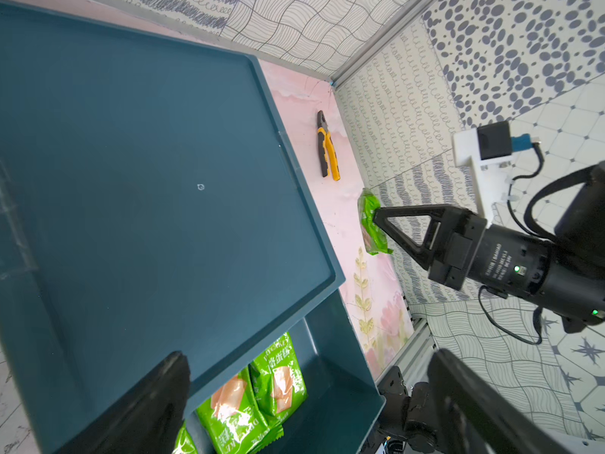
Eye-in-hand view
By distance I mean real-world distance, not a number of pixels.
> How far apart, point to point, are pixel (121, 339) and pixel (52, 310)? Round it.
3 cm
> Who is nearer to the camera, pixel (503, 333) or pixel (52, 310)?
(A) pixel (52, 310)
(B) pixel (503, 333)
(A)
> Can you tell me which is farther away, pixel (121, 339) or pixel (491, 427)?
(A) pixel (121, 339)
(B) pixel (491, 427)
(A)
